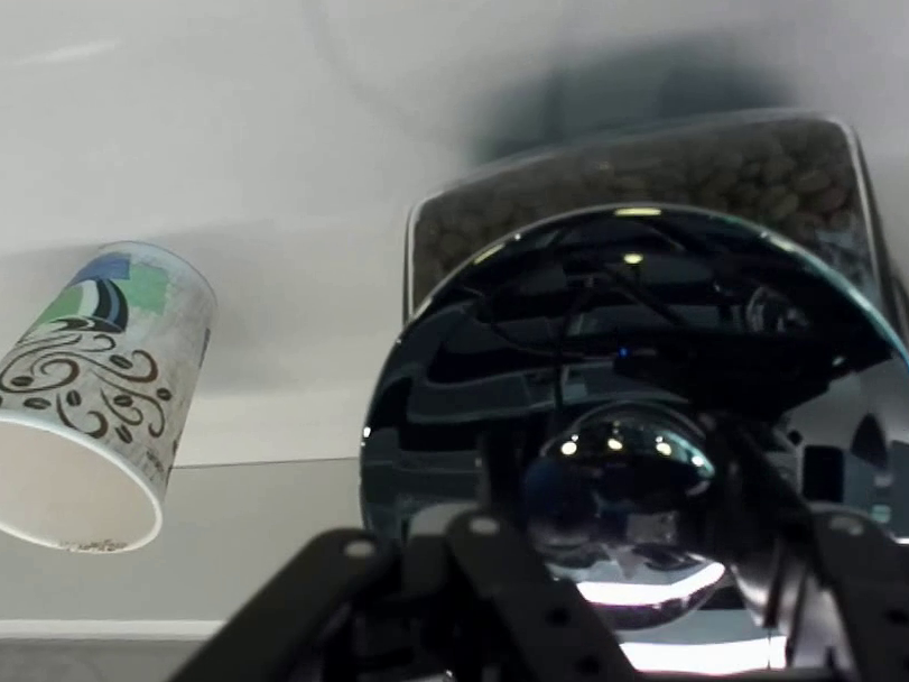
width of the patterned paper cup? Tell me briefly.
roughly 0.077 m
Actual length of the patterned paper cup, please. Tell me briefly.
Roughly 0.130 m at its longest.
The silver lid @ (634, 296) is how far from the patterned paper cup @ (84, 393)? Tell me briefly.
approx 0.211 m
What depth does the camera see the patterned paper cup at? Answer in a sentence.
It's 0.295 m away.
